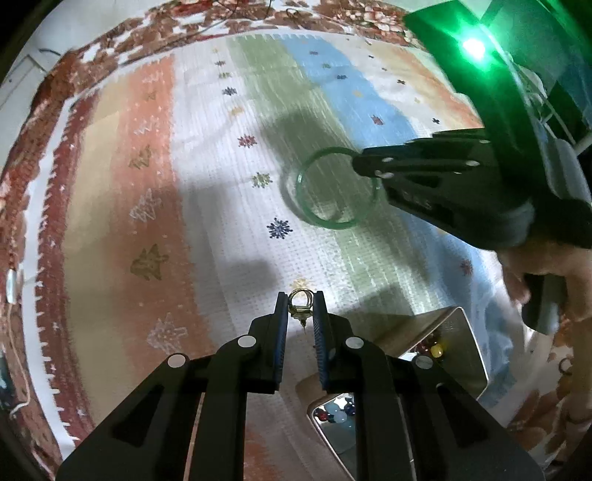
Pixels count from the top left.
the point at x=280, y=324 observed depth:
9.2 cm
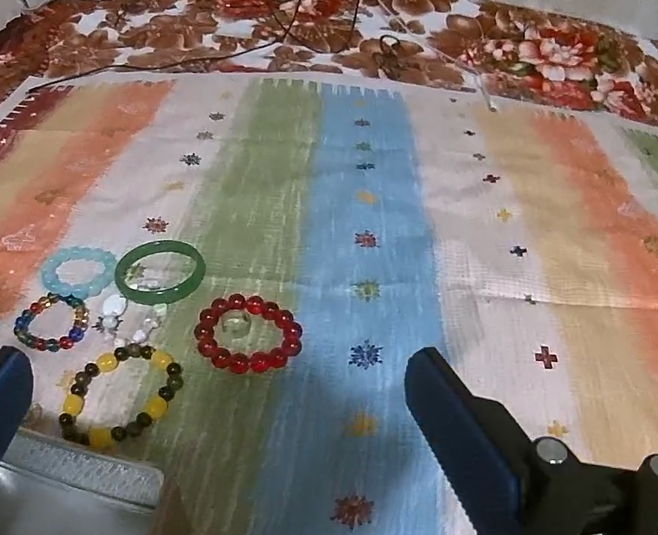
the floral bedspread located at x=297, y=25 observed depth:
82.3 cm
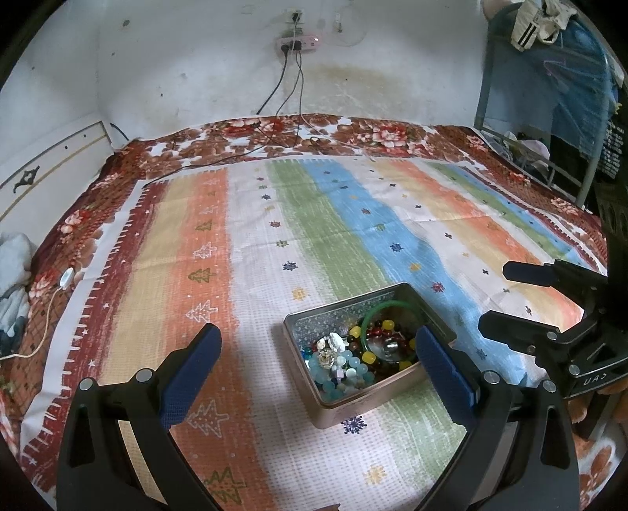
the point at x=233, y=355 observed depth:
23.4 cm
